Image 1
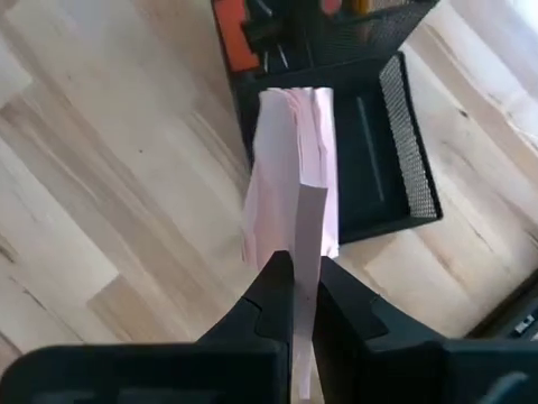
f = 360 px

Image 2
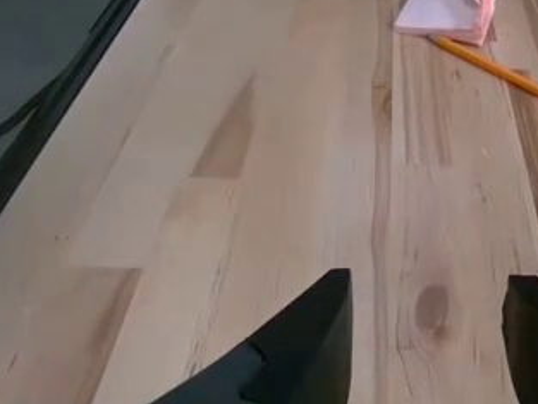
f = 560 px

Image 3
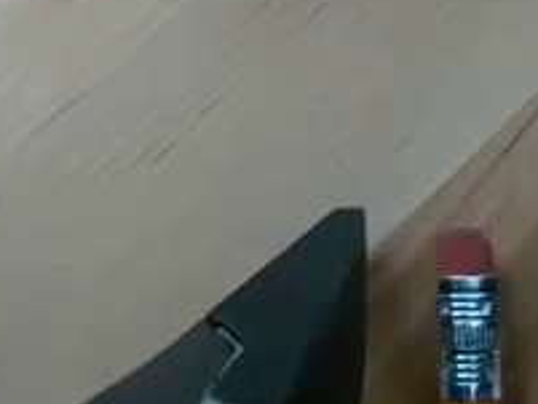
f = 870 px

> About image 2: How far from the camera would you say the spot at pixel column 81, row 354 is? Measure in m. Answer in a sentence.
It's roughly 0.29 m from the lens.
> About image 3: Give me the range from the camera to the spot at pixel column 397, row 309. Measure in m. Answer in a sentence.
I'd say 0.11 m.
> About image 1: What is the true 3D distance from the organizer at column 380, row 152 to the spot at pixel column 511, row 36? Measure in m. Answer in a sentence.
I get 0.13 m.
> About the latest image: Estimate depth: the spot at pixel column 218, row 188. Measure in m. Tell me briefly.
0.11 m or so.
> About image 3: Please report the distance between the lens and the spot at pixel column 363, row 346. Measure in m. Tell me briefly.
0.10 m, roughly.
